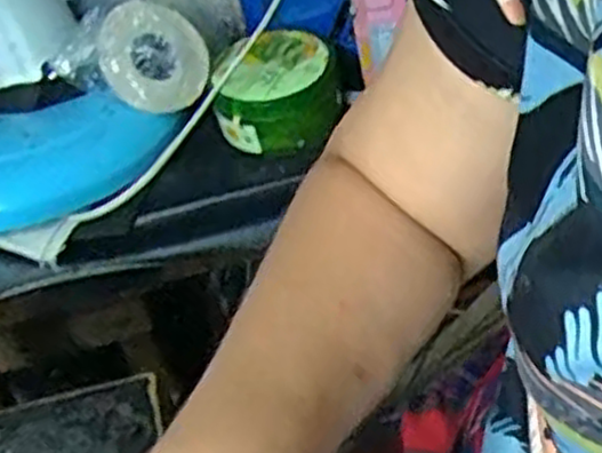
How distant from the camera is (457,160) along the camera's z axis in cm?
31.8

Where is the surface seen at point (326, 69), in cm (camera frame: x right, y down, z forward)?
(2.1, -12.3, 67.4)

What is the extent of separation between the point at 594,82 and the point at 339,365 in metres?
0.139

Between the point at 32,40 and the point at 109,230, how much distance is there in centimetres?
20.6

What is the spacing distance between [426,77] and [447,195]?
0.047 metres

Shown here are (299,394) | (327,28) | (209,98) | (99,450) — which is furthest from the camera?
(327,28)

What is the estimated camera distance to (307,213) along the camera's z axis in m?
0.370

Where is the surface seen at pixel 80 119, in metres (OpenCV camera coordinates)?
(-0.172, -0.083, 0.696)

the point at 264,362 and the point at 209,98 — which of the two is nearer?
the point at 264,362

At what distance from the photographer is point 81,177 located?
26.10 inches

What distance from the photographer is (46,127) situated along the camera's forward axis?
69.2cm

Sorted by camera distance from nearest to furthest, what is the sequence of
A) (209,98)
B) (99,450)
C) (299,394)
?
(299,394), (99,450), (209,98)

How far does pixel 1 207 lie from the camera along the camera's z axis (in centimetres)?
66.3

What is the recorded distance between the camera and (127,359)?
94.5cm

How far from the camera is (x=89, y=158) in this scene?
26.45 inches

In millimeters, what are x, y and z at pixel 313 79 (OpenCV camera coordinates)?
(11, -114, 670)

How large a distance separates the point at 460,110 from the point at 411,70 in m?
0.031

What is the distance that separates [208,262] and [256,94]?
0.464 feet

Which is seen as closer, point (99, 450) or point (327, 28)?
point (99, 450)

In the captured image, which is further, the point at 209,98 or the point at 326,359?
the point at 209,98

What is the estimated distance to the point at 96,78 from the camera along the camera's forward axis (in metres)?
0.693

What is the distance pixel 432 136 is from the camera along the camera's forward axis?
0.324 metres

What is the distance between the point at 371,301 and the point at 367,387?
0.034 m
